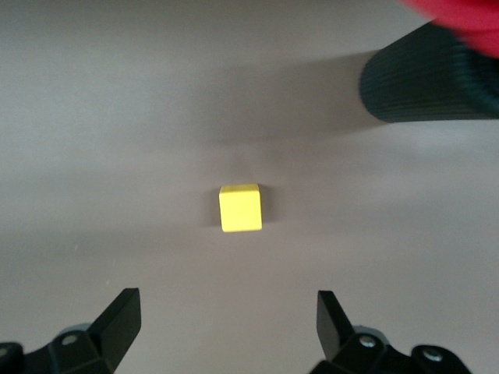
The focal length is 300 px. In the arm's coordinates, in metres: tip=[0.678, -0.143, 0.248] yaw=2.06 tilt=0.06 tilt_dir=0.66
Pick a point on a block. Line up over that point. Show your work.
Block: at (240, 207)
Where the gripper would land: (239, 207)
Gap right in the picture ≈ 0.002 m
Gap up in the picture ≈ -0.001 m
Picture right, in the arm's axes = (cos(yaw), sin(yaw)) = (cos(2.06), sin(2.06)) = (-0.470, 0.883)
Picture up, in the arm's axes = (-sin(yaw), cos(yaw)) = (-0.883, -0.470)
Move = gap right × picture right + gap up × picture up = 0.002 × (-0.470, 0.883) + (-0.001) × (-0.883, -0.470) = (0.000, 0.002) m
Goal = tip + move = (0.678, -0.143) + (0.000, 0.002) = (0.678, -0.141) m
Distance to move = √(0.000² + 0.002²) = 0.002 m
Lined up already (within 0.02 m)? 0.002 < 0.02, so yes
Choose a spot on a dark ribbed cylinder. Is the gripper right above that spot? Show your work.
Dark ribbed cylinder: at (425, 78)
Where the gripper would land: (239, 207)
Gap right in the picture ≈ 0.160 m
Gap up in the picture ≈ 0.133 m
Picture right, in the arm's axes = (cos(yaw), sin(yaw)) = (cos(2.06), sin(2.06)) = (-0.470, 0.883)
Picture up, in the arm's axes = (-sin(yaw), cos(yaw)) = (-0.883, -0.470)
Move = gap right × picture right + gap up × picture up = 0.160 × (-0.470, 0.883) + 0.133 × (-0.883, -0.470) = (-0.193, 0.079) m
Goal = tip + move = (0.678, -0.143) + (-0.193, 0.079) = (0.485, -0.064) m
Distance to move = √((-0.193)² + 0.079²) = 0.209 m
Lined up (within 0.02 m)? 0.209 ≥ 0.02, so no
